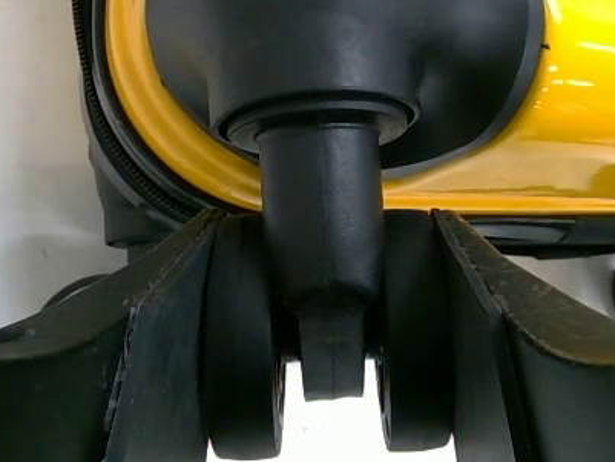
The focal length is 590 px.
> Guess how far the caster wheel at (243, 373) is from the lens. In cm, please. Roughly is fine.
Roughly 11 cm from the viewpoint.
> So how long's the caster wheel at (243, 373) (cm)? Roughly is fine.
It measures roughly 5 cm.
